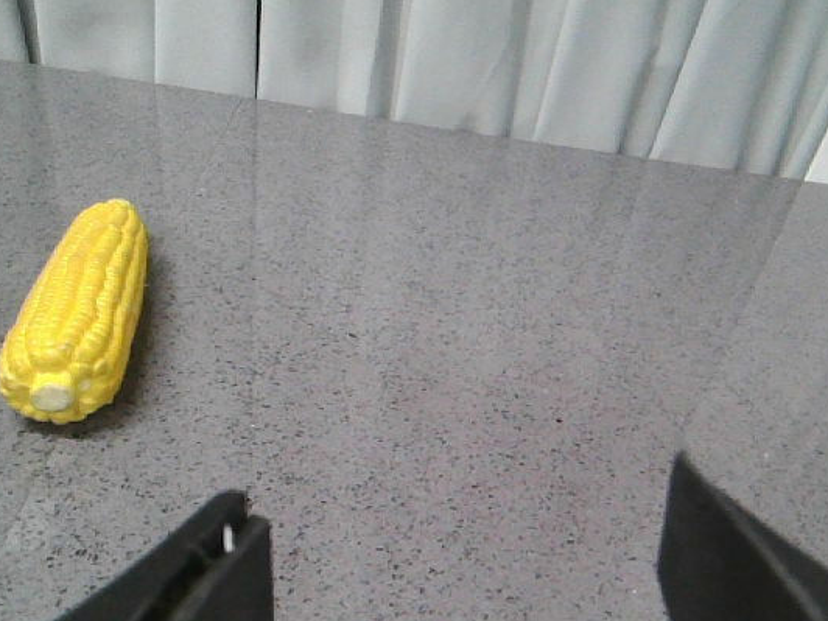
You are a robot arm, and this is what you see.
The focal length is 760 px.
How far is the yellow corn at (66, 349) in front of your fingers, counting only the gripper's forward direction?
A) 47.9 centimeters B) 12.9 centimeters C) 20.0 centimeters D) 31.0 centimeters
C
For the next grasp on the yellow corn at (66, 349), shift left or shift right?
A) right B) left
B
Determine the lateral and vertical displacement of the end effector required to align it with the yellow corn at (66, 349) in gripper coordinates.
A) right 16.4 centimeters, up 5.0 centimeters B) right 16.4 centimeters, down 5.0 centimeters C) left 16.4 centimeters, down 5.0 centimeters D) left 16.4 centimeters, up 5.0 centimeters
C
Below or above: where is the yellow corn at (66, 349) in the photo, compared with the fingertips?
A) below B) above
B
